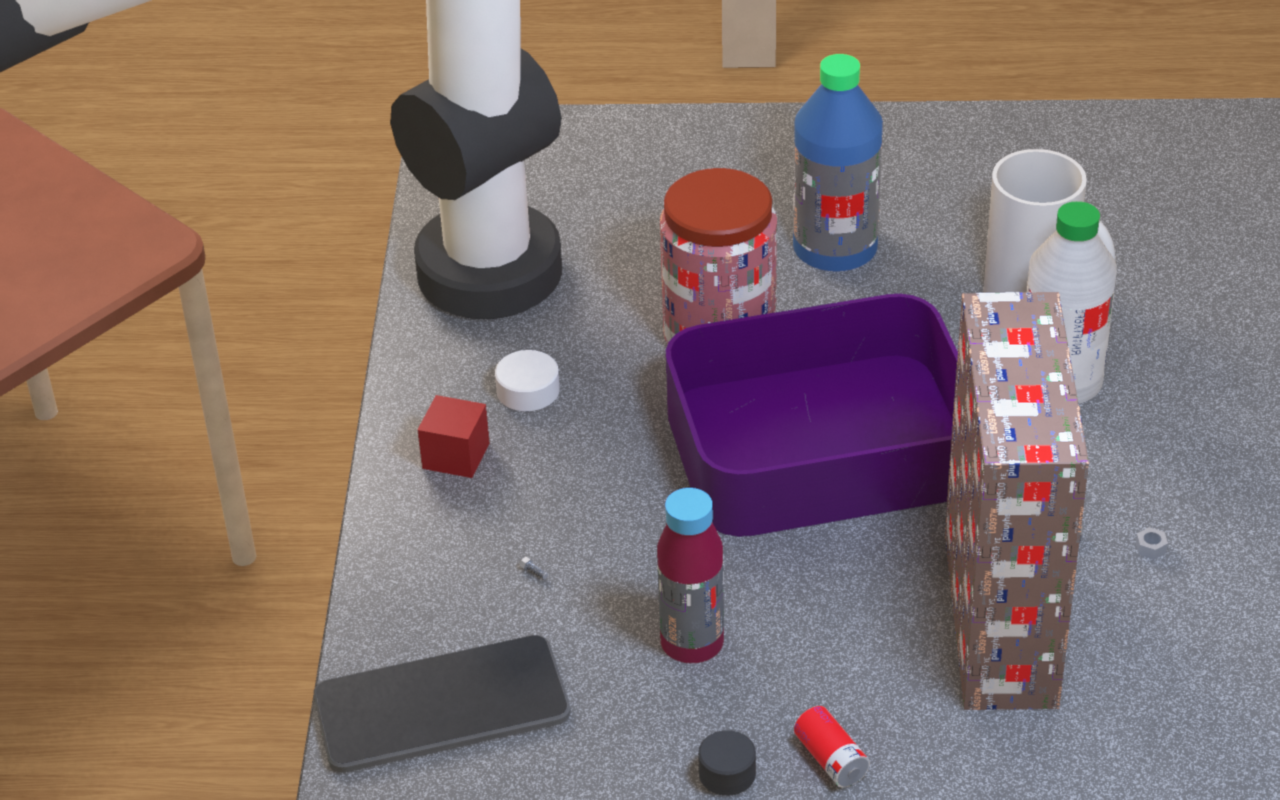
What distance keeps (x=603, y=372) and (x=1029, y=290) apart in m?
0.327

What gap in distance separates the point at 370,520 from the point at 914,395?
41.4cm

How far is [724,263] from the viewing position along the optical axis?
72.37 inches

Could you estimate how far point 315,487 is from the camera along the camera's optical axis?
302.2cm

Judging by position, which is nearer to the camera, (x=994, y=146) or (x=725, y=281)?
(x=725, y=281)

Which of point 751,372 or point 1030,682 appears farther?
point 751,372

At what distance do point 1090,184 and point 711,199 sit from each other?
0.385m

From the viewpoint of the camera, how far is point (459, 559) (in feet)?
5.809

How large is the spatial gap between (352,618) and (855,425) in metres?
0.399

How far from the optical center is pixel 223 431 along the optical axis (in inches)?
109.77

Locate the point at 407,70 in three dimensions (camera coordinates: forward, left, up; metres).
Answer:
(3.668, 0.338, 0.479)

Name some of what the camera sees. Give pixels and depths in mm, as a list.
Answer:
- bin [815,412]: 1868 mm
- bottle [837,171]: 1929 mm

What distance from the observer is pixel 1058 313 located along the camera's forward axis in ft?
5.265

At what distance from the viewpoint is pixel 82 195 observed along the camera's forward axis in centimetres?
270.3

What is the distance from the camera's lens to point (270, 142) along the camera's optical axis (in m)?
3.547

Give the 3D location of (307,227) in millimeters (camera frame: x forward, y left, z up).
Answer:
(3399, 448, 232)

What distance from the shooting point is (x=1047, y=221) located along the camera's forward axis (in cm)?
187.4

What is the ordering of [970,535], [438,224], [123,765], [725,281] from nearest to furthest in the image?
[970,535] < [725,281] < [438,224] < [123,765]
